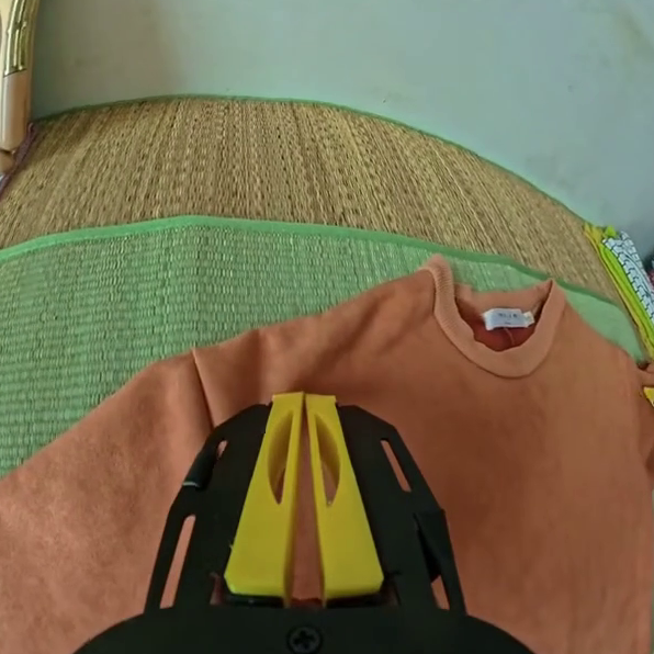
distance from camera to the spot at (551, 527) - 214 mm.
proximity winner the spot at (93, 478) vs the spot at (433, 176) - The spot at (93, 478).
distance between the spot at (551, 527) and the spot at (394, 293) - 274 mm.
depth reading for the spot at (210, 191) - 286 mm.
